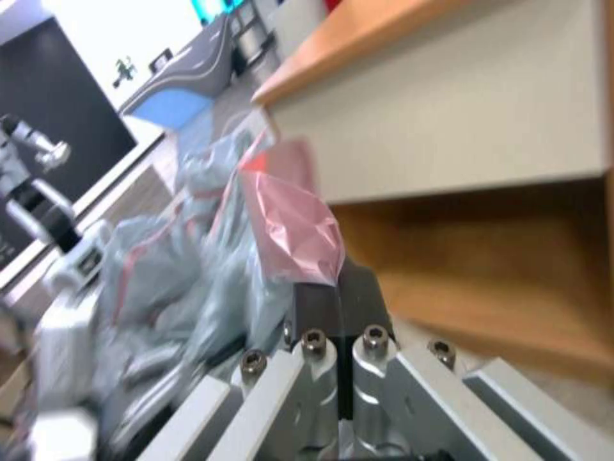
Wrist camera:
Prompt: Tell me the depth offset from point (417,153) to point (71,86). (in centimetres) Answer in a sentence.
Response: Measured from the camera, point (71,86) sits behind point (417,153) by 534.1 cm.

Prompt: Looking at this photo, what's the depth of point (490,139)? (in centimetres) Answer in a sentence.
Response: Point (490,139) has a depth from the camera of 32.6 cm.

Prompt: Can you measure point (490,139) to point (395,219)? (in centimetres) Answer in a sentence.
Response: Between point (490,139) and point (395,219), the distance is 40.4 cm.

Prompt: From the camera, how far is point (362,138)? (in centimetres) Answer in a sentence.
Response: The distance from the camera to point (362,138) comes out to 41.2 cm.

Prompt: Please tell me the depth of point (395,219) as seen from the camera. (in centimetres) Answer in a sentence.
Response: In camera coordinates, point (395,219) has a depth of 72.7 cm.

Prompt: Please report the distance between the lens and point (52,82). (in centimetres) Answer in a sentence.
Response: The distance from the camera to point (52,82) is 556.2 cm.

